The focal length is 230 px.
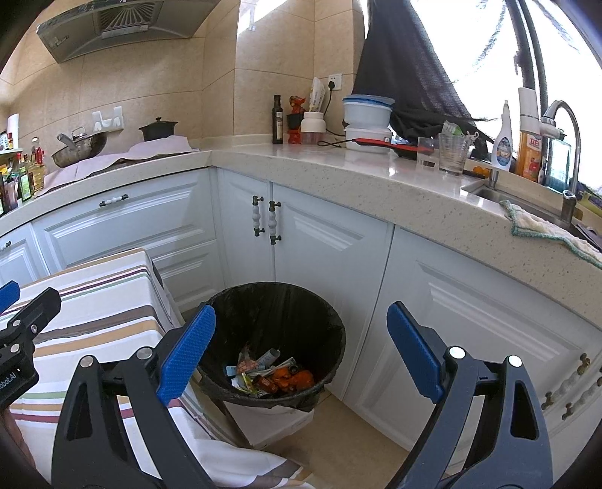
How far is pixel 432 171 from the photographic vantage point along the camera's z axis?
0.452 metres

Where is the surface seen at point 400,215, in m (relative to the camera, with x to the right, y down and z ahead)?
(0.135, -0.038, 0.300)

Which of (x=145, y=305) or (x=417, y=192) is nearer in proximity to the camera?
(x=417, y=192)

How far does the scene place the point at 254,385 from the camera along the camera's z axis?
41.2 centimetres

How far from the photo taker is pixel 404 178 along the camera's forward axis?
31.7 centimetres

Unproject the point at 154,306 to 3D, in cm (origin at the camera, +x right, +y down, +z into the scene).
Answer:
(-24.6, 10.6, 31.8)

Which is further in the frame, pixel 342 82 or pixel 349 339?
pixel 342 82

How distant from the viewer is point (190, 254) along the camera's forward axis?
90.6cm

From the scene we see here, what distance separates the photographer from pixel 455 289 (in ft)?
0.931

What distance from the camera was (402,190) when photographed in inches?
11.17

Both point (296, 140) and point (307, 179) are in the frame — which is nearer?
point (307, 179)

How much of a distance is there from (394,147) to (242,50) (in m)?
0.773

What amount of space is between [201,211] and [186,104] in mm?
775

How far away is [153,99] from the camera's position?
0.926 meters

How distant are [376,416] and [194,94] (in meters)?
1.727

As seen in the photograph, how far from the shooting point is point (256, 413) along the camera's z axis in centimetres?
44.3

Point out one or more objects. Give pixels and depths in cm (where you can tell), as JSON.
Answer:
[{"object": "black-lined trash bin", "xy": [327, 320], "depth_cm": 42.4}, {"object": "faucet", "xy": [576, 150]}]

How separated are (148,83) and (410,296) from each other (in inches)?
60.18
